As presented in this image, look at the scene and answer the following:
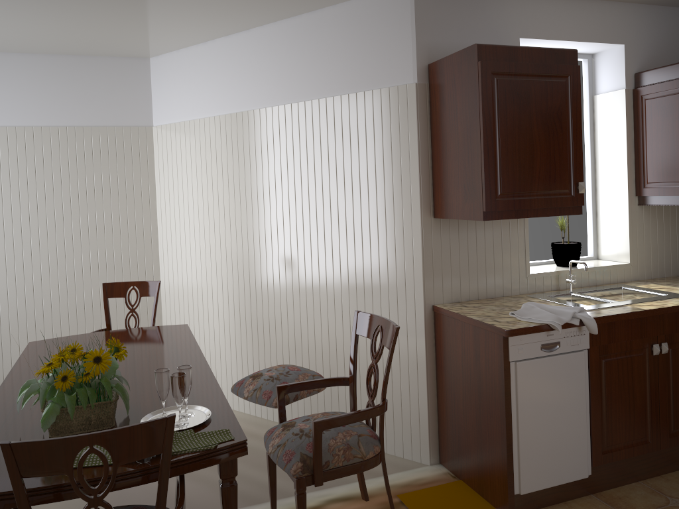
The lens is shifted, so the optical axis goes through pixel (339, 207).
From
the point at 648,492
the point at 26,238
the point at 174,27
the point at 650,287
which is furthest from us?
the point at 26,238

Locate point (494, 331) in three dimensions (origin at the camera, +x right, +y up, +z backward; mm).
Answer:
(661, -528, -2491)

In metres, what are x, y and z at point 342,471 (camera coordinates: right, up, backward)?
(0.01, -0.87, -1.93)

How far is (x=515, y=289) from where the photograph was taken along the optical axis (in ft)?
10.4

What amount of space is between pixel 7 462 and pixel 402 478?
2120 mm

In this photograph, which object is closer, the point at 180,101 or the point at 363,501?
the point at 363,501

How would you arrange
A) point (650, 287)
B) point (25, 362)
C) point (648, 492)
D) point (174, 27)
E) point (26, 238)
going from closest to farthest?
point (25, 362), point (648, 492), point (650, 287), point (174, 27), point (26, 238)

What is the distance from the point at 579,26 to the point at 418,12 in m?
1.01

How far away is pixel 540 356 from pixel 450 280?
2.12ft

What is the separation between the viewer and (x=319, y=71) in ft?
10.9

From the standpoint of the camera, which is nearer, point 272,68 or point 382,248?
point 382,248

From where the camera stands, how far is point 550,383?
2.52 metres

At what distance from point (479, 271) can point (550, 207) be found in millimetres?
574

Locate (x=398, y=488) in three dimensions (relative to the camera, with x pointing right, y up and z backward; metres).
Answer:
(0.28, -1.33, -2.78)

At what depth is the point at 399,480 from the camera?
285 centimetres

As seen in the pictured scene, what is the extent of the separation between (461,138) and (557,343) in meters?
1.00

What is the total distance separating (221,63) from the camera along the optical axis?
382cm

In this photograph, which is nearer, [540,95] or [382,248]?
[540,95]

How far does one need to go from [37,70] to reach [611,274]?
394 cm

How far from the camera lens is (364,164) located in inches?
124

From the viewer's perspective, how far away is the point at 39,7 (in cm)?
309

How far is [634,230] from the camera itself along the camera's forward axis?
3454 millimetres

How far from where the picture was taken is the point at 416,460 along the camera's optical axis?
3.05 metres
